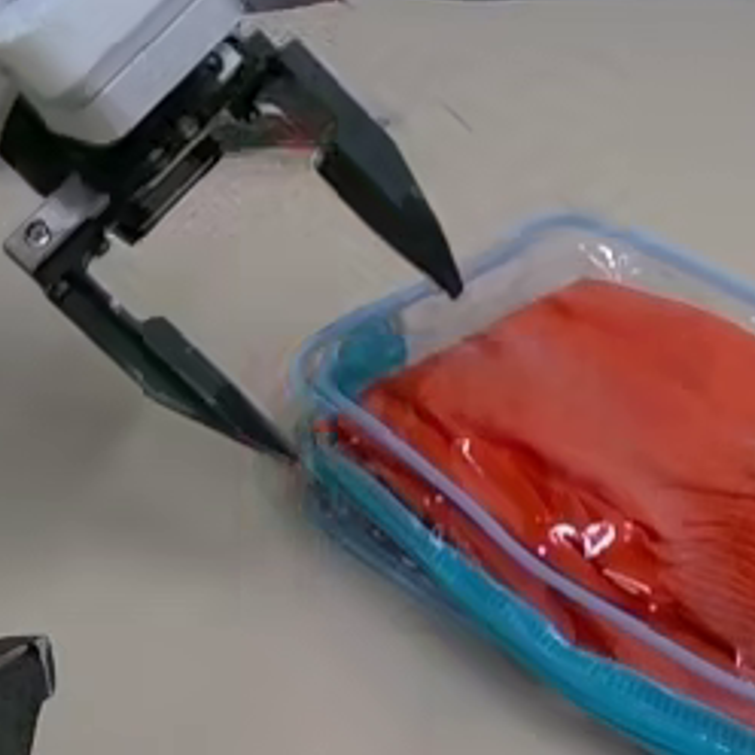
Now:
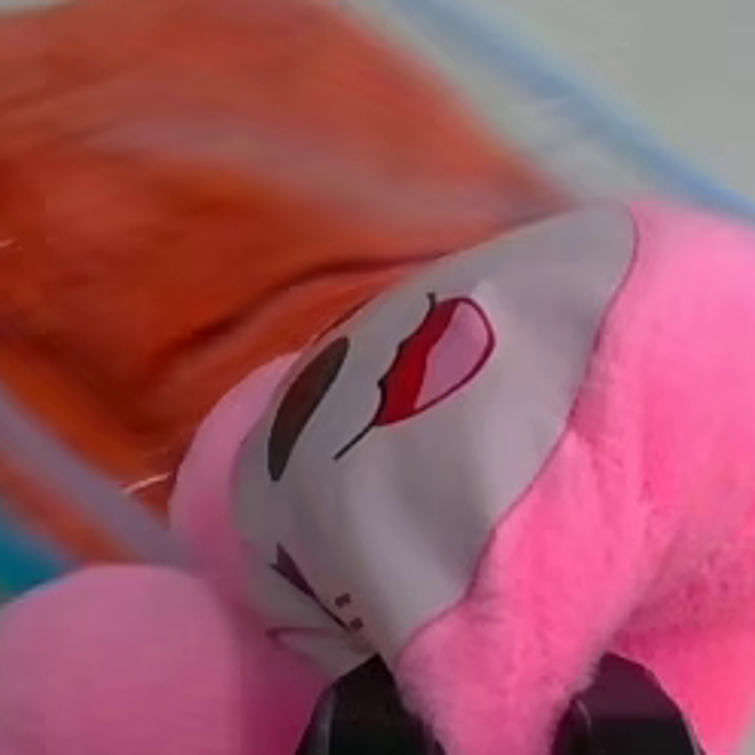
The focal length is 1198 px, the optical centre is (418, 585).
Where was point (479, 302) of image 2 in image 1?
moved
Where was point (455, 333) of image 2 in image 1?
moved
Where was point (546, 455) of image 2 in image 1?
moved
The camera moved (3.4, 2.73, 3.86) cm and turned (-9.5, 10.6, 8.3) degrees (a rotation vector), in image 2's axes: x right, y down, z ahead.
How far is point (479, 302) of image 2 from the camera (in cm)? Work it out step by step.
Same point in image 1: it moved, so can't triangulate
Estimated depth ≈ 9.3 cm
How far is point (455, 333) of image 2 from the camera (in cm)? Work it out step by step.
Same point in image 1: it moved, so can't triangulate
Estimated depth ≈ 9.2 cm
